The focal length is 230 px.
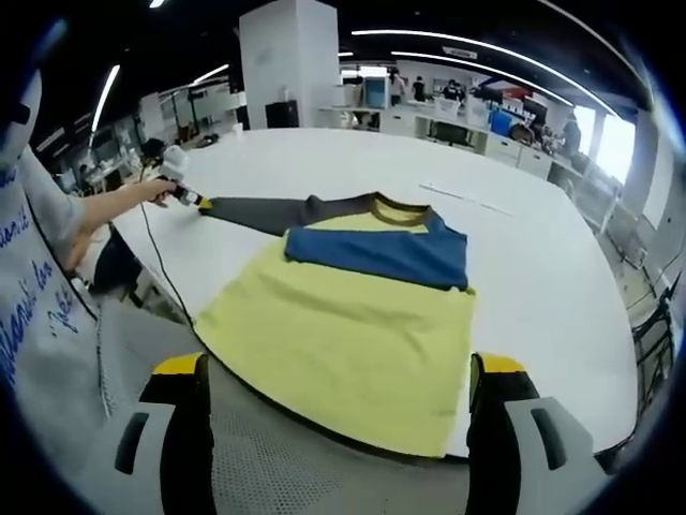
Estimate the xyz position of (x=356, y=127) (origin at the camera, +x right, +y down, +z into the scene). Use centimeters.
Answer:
(31.2, -238.3, 364.5)

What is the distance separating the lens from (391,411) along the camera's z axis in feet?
0.65

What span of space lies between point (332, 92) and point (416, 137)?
3.714 feet

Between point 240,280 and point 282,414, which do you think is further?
point 240,280

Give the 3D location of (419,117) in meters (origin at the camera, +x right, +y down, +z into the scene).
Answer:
(0.883, -1.544, 2.038)

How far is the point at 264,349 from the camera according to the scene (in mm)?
258

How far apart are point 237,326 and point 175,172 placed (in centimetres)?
39.1

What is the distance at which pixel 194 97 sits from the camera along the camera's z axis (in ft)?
13.08

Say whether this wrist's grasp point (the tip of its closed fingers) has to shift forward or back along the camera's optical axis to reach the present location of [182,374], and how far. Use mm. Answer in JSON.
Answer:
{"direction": "back", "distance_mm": 55}

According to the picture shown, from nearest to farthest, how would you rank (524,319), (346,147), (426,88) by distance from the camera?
1. (524,319)
2. (346,147)
3. (426,88)

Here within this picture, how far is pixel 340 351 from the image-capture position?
0.26 m

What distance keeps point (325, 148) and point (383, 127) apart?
169.7 cm

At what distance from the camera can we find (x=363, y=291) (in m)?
0.32

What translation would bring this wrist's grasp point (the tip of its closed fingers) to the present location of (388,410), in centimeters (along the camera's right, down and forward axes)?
(4.1, 10.8, 7.2)

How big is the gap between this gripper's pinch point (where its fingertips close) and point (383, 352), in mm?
145

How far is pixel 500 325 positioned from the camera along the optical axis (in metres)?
0.26

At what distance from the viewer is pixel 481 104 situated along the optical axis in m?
1.60

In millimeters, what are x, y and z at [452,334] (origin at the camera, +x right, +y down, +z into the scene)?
(149, 100, 260)

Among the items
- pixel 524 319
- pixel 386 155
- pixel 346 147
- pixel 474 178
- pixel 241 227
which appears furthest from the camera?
pixel 346 147

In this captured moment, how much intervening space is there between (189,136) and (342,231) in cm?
666.2

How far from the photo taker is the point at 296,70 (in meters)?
2.05

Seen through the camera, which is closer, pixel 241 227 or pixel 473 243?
pixel 473 243

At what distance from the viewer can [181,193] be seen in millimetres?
426

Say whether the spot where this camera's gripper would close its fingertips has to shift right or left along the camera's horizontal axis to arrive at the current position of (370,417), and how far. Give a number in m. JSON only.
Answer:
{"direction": "right", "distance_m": 0.021}

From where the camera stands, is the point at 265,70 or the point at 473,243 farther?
the point at 265,70

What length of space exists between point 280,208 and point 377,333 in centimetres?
36.4

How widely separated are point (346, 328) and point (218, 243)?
32.4cm
